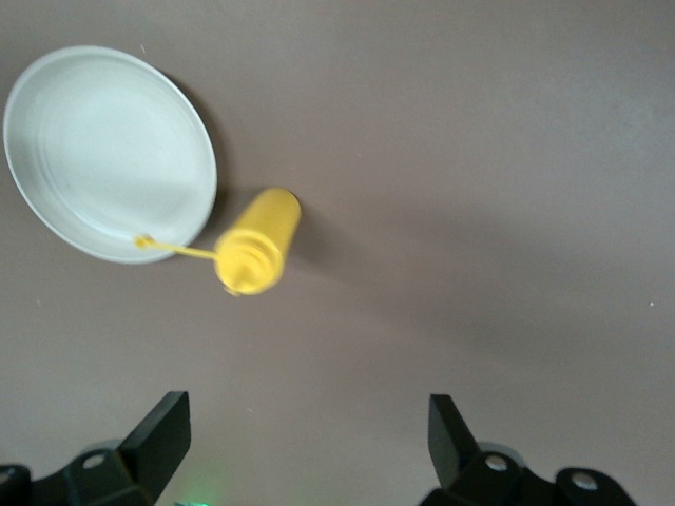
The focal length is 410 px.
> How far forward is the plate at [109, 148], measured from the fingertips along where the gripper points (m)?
About 0.252 meters.
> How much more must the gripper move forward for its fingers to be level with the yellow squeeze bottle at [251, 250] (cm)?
About 12.0 centimeters.
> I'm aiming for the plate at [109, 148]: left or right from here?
Left.
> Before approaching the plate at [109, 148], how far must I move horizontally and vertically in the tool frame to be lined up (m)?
0.213 meters left, 0.136 meters up.
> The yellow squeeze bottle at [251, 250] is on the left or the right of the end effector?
Left.
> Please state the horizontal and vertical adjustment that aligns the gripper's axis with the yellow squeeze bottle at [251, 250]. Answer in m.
0.048 meters left, 0.049 meters up.
